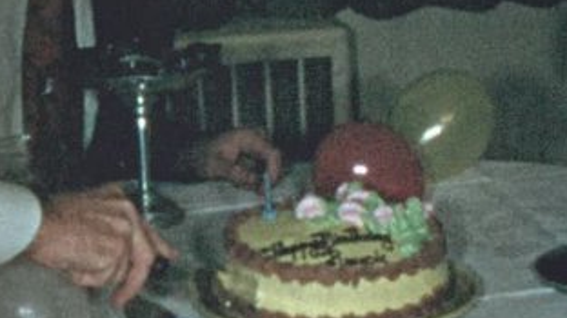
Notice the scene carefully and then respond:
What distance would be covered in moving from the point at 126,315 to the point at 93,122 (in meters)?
1.43

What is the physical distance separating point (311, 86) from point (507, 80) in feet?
3.25

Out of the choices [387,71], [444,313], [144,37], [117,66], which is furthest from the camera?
[387,71]

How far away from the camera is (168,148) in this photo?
2.95 m

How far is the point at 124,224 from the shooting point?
2.01m

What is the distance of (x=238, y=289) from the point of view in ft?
7.04

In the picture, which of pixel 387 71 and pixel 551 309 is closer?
pixel 551 309

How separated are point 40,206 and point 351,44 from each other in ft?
9.58

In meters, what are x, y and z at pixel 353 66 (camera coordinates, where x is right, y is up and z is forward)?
(0.23, 0.31, 4.92)

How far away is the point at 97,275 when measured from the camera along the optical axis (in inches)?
78.5

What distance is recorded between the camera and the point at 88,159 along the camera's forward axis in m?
3.31

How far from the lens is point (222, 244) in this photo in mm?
2458

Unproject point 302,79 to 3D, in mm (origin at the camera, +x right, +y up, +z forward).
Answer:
(53, 224, 4127)

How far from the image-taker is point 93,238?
6.56 ft

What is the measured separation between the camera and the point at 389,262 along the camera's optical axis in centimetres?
208

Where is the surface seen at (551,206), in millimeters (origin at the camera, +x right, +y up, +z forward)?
(474, -84, 2603)

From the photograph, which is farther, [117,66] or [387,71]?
[387,71]

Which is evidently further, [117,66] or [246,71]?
[246,71]

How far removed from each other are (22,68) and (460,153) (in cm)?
98

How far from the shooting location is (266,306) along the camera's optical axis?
6.86 feet

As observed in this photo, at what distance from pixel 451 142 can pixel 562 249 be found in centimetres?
48

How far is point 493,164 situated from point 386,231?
791 mm

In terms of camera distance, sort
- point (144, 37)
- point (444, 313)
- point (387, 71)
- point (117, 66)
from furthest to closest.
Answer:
point (387, 71)
point (144, 37)
point (117, 66)
point (444, 313)
